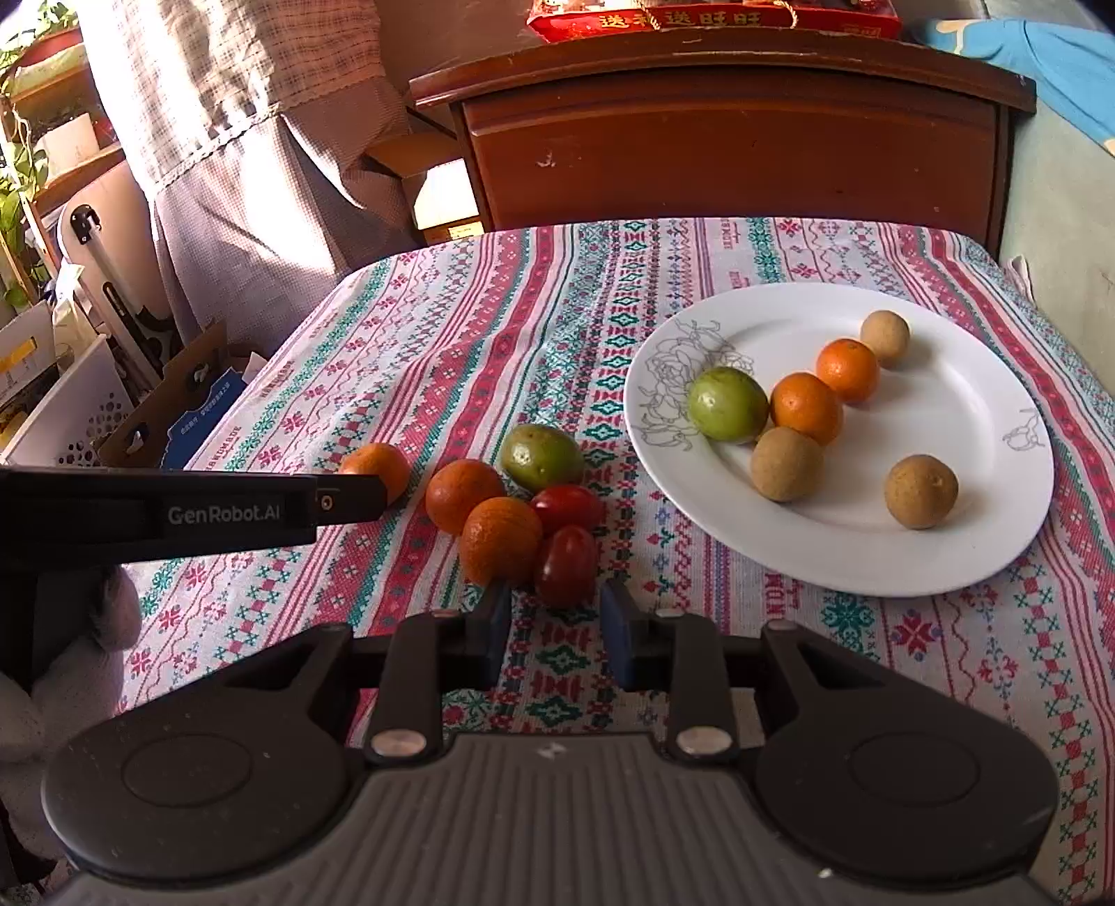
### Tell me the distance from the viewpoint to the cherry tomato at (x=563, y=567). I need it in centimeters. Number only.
16.8

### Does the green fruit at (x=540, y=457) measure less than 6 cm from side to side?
yes

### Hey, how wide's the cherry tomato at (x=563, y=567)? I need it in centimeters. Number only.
2.1

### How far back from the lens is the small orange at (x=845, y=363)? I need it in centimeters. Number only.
19.5

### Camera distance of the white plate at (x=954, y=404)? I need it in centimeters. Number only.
19.1

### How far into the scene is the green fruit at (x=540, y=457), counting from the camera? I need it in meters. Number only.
0.199

